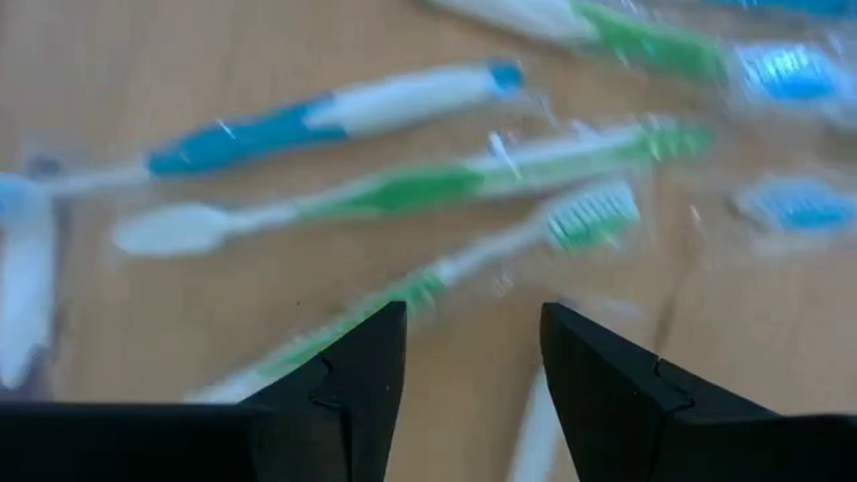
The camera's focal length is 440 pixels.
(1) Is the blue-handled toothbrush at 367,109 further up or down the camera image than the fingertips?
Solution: In the camera image, the blue-handled toothbrush at 367,109 appears further up.
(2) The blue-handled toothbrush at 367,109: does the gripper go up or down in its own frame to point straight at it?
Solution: You'd move up.
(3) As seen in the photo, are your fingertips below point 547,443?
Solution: No.
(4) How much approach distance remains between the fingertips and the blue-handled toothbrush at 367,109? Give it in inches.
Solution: About 1.7 in along the axis.
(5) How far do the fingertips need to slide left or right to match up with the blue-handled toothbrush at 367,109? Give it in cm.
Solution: My estimate is 3.0 cm to the left.
